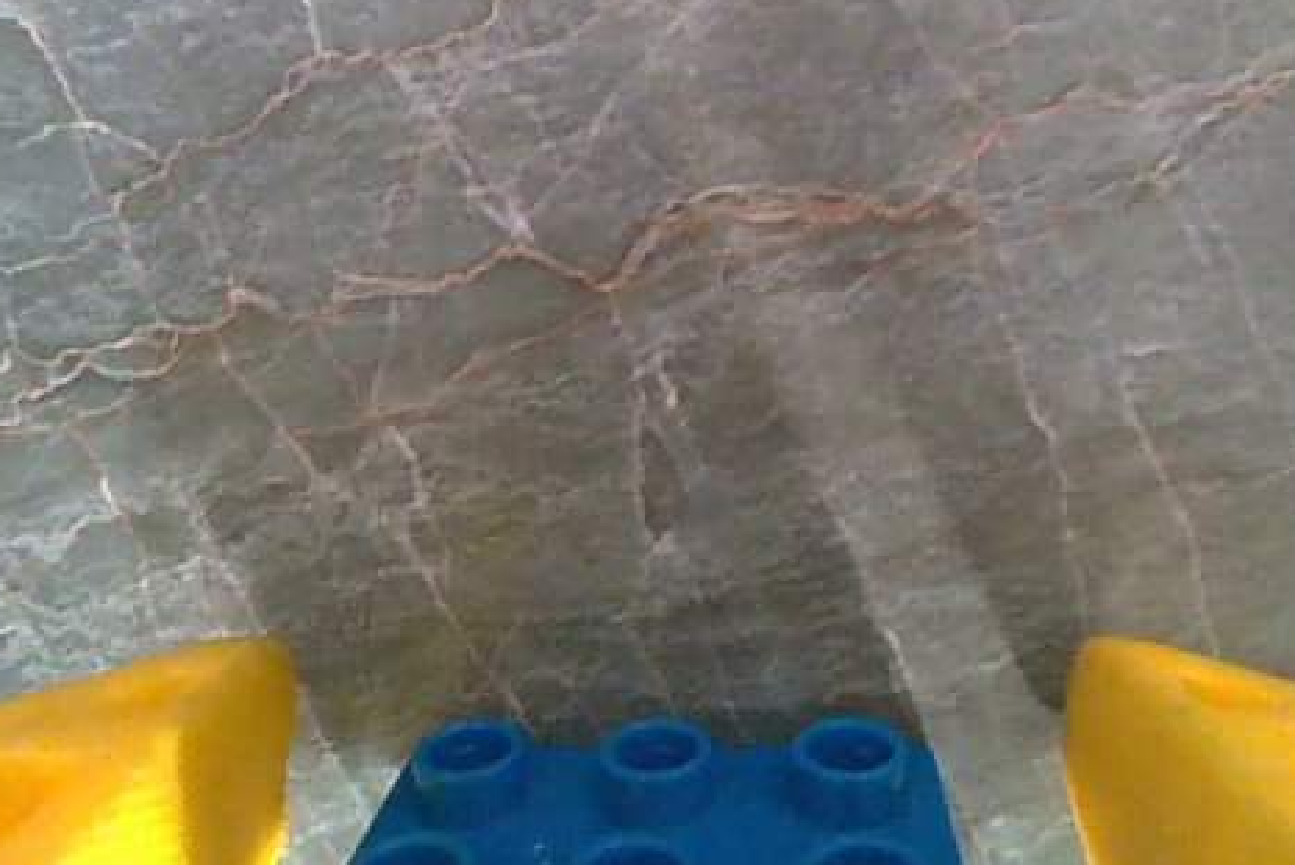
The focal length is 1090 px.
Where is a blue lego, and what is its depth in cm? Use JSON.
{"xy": [646, 846], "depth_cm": 7.7}
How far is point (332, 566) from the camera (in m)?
0.099
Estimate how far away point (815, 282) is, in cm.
9.1
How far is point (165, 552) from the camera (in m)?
0.100
